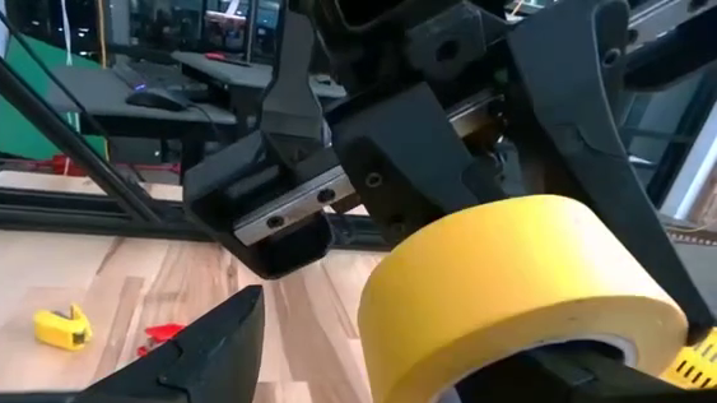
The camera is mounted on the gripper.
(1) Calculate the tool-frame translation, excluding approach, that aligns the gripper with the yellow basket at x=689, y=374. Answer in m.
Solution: right 0.317m; down 0.191m
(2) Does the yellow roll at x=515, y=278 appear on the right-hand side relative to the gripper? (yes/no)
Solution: yes
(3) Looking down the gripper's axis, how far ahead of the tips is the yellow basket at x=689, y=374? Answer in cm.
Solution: about 19.8cm
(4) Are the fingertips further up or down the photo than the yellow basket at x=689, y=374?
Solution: up
